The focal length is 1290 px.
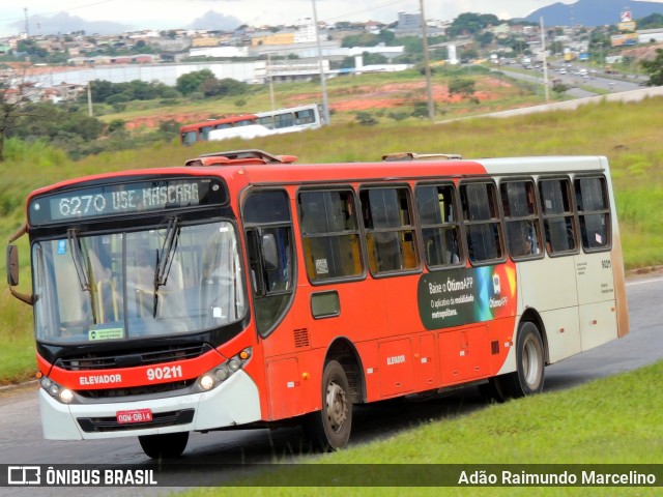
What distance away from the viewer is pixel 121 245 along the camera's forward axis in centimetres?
1130

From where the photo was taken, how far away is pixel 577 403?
12859 millimetres

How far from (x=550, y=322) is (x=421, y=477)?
7.44 m

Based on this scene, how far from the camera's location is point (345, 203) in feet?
42.3

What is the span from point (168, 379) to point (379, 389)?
2.70 metres

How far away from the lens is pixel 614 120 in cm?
6131

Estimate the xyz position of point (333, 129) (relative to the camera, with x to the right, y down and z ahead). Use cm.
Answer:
(8, -628, 6812)

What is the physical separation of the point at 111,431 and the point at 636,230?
26802mm

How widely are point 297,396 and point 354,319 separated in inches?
52.7

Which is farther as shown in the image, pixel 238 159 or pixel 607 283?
pixel 607 283

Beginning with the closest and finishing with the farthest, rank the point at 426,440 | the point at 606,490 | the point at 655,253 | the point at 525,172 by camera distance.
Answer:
the point at 606,490 → the point at 426,440 → the point at 525,172 → the point at 655,253

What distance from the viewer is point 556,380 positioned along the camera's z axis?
57.0 ft

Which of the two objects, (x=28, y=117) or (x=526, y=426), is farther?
(x=28, y=117)

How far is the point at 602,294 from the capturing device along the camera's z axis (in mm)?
17453

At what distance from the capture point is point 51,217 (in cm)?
1181

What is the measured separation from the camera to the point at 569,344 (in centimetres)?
1681

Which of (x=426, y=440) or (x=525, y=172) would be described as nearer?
(x=426, y=440)

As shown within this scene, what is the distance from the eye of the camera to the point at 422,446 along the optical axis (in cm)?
1084

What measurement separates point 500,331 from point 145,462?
4.83 m

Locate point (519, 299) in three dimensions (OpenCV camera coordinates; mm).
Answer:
(2289, 624, 15680)

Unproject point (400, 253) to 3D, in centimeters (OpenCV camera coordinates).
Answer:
(73, 5, 1361)

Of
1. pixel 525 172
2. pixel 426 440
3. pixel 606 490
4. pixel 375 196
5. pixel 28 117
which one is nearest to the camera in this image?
pixel 606 490

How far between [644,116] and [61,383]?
5322 centimetres
